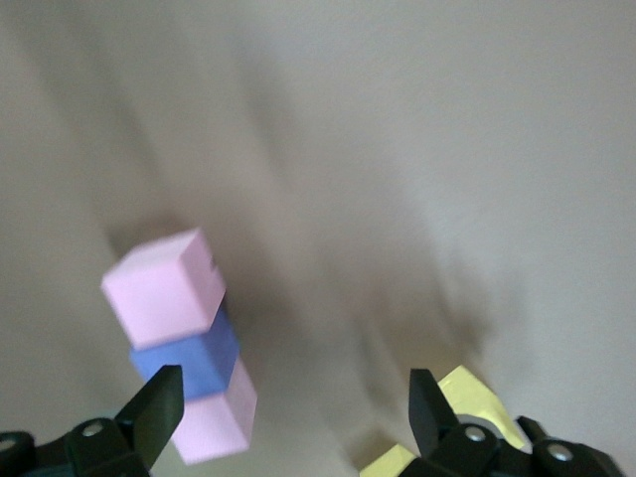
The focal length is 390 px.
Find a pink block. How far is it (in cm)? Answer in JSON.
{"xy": [164, 290], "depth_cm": 27.2}
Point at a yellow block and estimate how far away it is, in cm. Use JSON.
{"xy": [398, 462], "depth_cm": 39.2}
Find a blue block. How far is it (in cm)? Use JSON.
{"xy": [206, 357], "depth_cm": 29.5}
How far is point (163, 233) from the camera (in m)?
0.318
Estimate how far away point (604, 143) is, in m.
0.299
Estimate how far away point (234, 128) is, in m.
0.290
